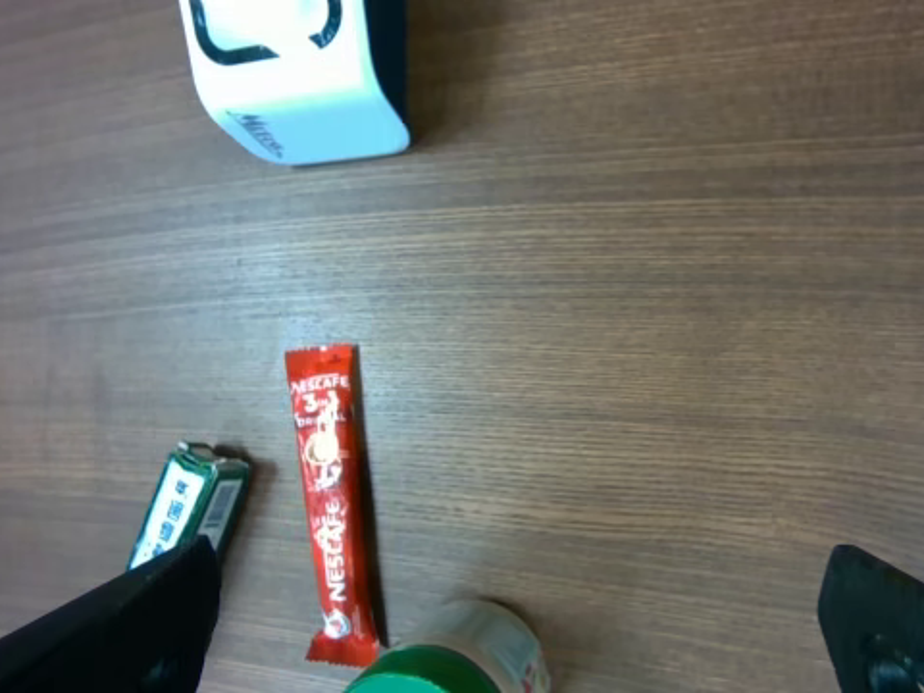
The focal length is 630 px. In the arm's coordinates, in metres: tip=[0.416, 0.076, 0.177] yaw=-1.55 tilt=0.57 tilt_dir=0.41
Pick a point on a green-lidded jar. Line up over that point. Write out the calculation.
Green-lidded jar: pixel (472, 653)
Going straight down, the gripper lands at: (620, 466)
Error right in the image ≈ -0.050 m
Error up in the image ≈ -0.066 m
Image right, in the arm's axes = (cos(yaw), sin(yaw)) = (cos(-1.55), sin(-1.55)) = (0.021, -1.000)
Image up, in the arm's axes = (-sin(yaw), cos(yaw)) = (1.000, 0.021)
Move = error right × image right + error up × image up = -0.050 × (0.021, -1.000) + (-0.066) × (1.000, 0.021) = (-0.067, 0.049) m
Goal = tip + move = (0.416, 0.076) + (-0.067, 0.049) = (0.349, 0.125) m
Length of the move = √((-0.067)² + 0.049²) = 0.083 m
Lined up before the move (within 0.02 m)? 0.083 ≥ 0.02, so no
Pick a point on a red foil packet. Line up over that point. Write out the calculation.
Red foil packet: pixel (343, 643)
Going straight down, the gripper lands at: (620, 466)
Error right in the image ≈ -0.131 m
Error up in the image ≈ -0.088 m
Image right, in the arm's axes = (cos(yaw), sin(yaw)) = (cos(-1.55), sin(-1.55)) = (0.021, -1.000)
Image up, in the arm's axes = (-sin(yaw), cos(yaw)) = (1.000, 0.021)
Move = error right × image right + error up × image up = -0.131 × (0.021, -1.000) + (-0.088) × (1.000, 0.021) = (-0.091, 0.129) m
Goal = tip + move = (0.416, 0.076) + (-0.091, 0.129) = (0.325, 0.205) m
Length of the move = √((-0.091)² + 0.129²) = 0.158 m
Lined up before the move (within 0.02 m)? 0.158 ≥ 0.02, so no
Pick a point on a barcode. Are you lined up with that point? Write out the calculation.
Barcode: pixel (214, 518)
Going straight down, the gripper lands at: (620, 466)
Error right in the image ≈ -0.199 m
Error up in the image ≈ -0.031 m
Image right, in the arm's axes = (cos(yaw), sin(yaw)) = (cos(-1.55), sin(-1.55)) = (0.021, -1.000)
Image up, in the arm's axes = (-sin(yaw), cos(yaw)) = (1.000, 0.021)
Move = error right × image right + error up × image up = -0.199 × (0.021, -1.000) + (-0.031) × (1.000, 0.021) = (-0.035, 0.198) m
Goal = tip + move = (0.416, 0.076) + (-0.035, 0.198) = (0.381, 0.274) m
Length of the move = √((-0.035)² + 0.198²) = 0.201 m
Lined up (within 0.02 m)? 0.201 ≥ 0.02, so no
